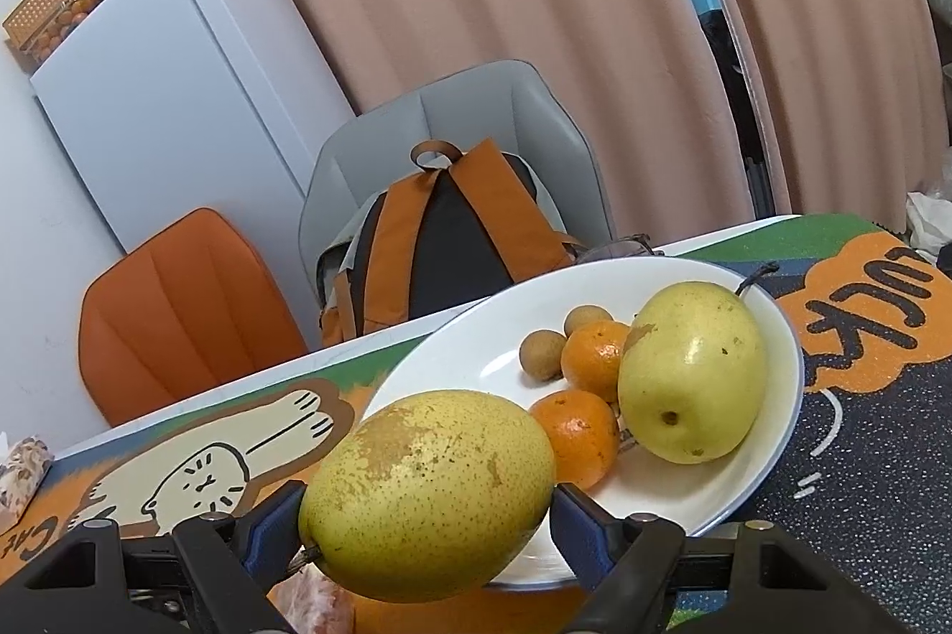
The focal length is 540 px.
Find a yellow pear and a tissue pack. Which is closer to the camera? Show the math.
Yellow pear: pixel (427, 503), depth ≈ 11.5 cm
Tissue pack: pixel (11, 483), depth ≈ 50.6 cm
Comparison: 11.5 < 50.6
Closer: yellow pear
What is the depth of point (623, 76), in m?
1.167
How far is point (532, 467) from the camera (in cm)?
12.8
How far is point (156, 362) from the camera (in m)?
1.027
